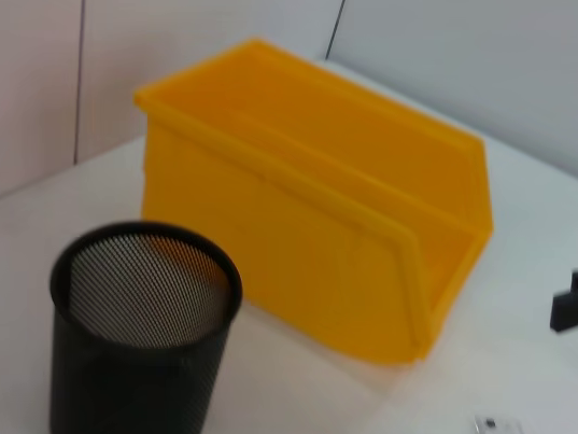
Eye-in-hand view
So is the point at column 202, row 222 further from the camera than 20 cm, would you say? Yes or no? yes
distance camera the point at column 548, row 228 60.5 cm
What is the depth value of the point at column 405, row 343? 37.9 cm
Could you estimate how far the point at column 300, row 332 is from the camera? 42.7 cm
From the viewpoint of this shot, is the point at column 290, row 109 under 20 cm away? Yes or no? no
